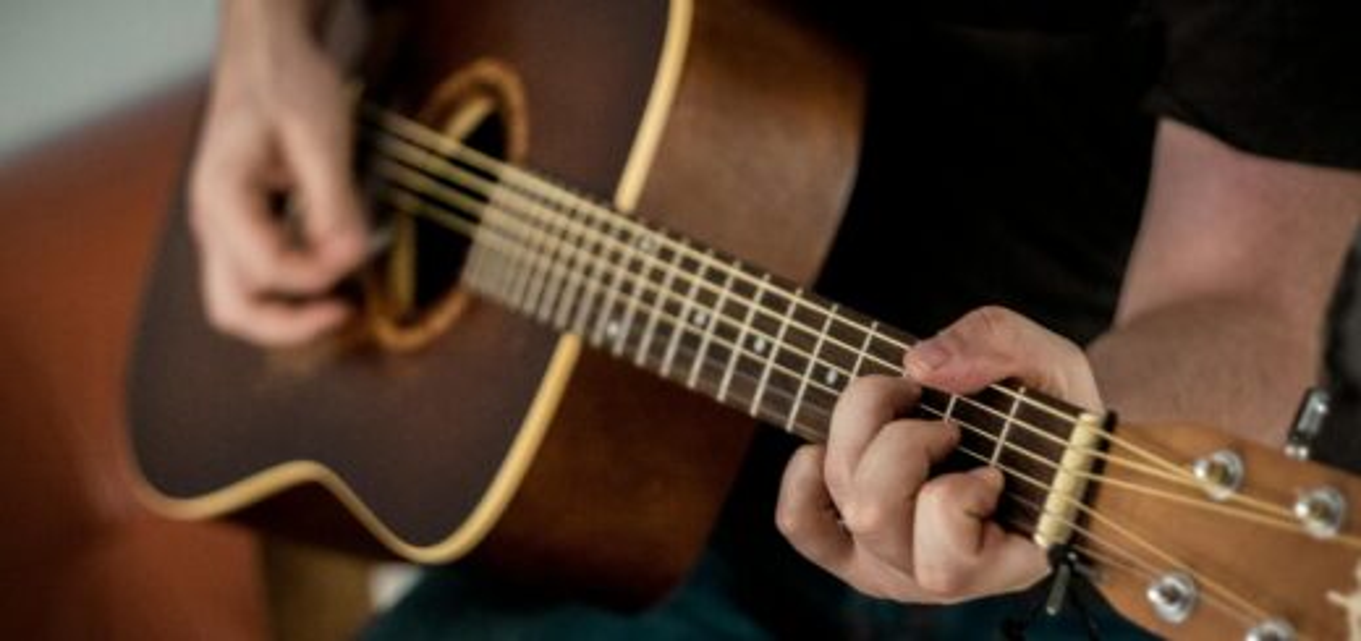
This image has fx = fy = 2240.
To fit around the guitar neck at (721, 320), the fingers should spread 5.3 cm.
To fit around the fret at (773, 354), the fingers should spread 0.2 cm.
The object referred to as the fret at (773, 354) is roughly 4.8 cm long.
